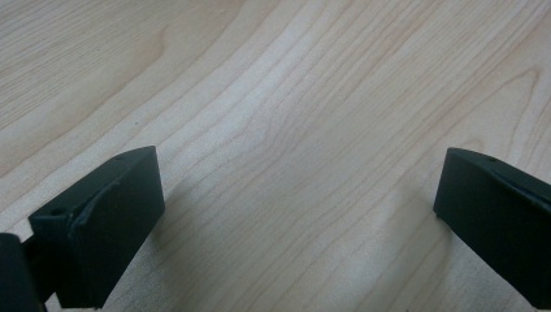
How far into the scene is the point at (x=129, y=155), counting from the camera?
Measured from the camera, the point at (x=129, y=155) is 8 cm away.

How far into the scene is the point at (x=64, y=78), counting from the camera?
Measured from the camera, the point at (x=64, y=78) is 13 cm away.

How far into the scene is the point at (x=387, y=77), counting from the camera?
Measured from the camera, the point at (x=387, y=77) is 13 cm away.

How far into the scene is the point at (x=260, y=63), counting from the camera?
Measured from the camera, the point at (x=260, y=63) is 13 cm away.

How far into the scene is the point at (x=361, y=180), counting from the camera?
Measured from the camera, the point at (x=361, y=180) is 11 cm away.

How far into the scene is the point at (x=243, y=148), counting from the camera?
Measured from the camera, the point at (x=243, y=148) is 12 cm away.

